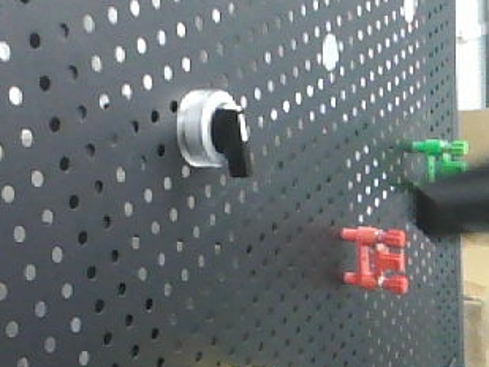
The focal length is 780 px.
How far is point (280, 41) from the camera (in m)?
0.44
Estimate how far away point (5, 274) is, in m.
0.28
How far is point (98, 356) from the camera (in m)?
0.33
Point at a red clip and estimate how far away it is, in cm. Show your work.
Location: (374, 241)
Edge pixels: (372, 227), (376, 289)
Span in pixels = √((376 - 372)² + (289 - 227)²) = 62 px
Physical span ≈ 4.4 cm
Distance = focal length · physical span / span in pixels = 780 · 4.4 / 62 = 55.4 cm
